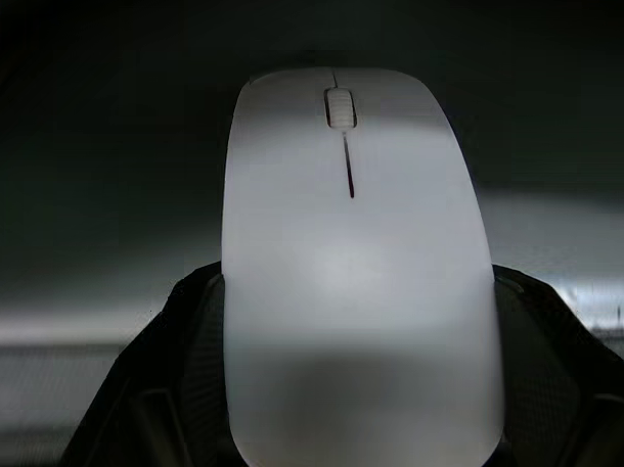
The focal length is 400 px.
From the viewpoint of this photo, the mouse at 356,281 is 8.0 centimeters away.
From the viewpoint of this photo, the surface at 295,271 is 8.1 centimeters away.
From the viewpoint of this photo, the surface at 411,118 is 10.2 centimeters away.
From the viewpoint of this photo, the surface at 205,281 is 8.1 centimeters away.
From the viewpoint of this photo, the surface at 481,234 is 8.7 centimeters away.
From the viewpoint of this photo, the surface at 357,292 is 7.9 centimeters away.
